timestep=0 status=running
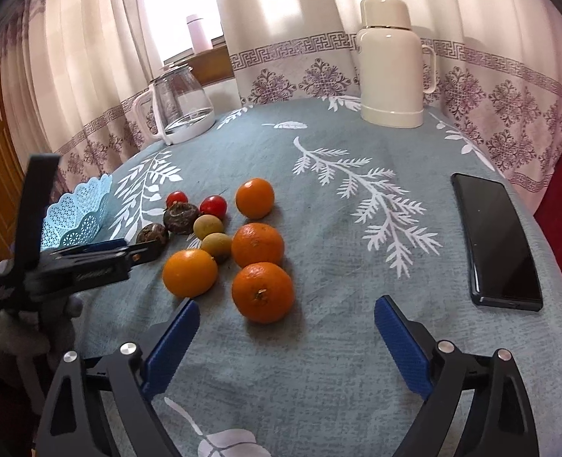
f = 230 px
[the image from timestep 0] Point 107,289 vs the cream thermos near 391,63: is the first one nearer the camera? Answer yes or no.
yes

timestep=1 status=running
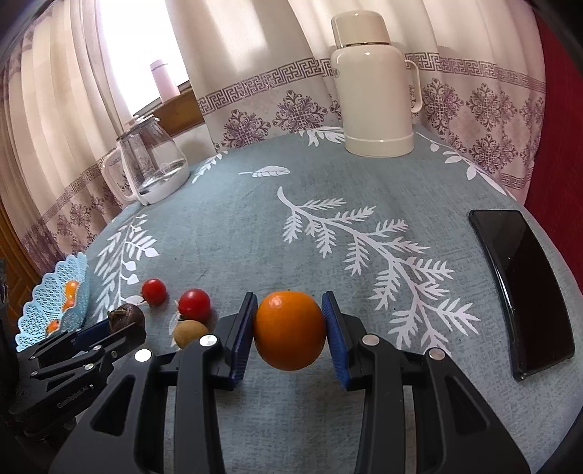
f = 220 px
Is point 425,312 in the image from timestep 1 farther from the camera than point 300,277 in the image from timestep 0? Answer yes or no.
no

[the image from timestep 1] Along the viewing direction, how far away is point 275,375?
125 millimeters

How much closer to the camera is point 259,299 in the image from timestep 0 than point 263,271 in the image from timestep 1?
66 millimeters

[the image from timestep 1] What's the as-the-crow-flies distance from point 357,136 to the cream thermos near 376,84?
93 millimeters

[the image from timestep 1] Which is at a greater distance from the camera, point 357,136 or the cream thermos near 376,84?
point 357,136

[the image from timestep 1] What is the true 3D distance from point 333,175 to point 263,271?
171 millimeters

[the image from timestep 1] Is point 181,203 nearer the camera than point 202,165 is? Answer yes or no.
yes

